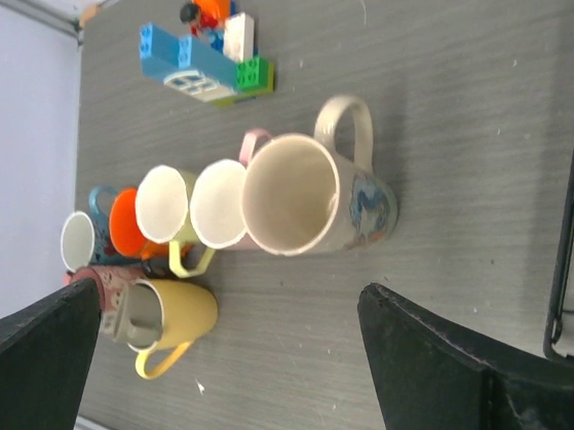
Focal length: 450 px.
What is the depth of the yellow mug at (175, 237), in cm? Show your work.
True size: about 12.2 cm
Edge pixels: (158, 167), (186, 277)
Apparent size = sqrt((186 - 158)^2 + (277 - 167)^2) = 114 px
Distance from the camera = focal length * true size / apparent size = 450 * 12.2 / 114 = 48.2 cm
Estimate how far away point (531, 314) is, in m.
0.350
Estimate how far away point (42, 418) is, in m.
0.105
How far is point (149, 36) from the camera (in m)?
0.437
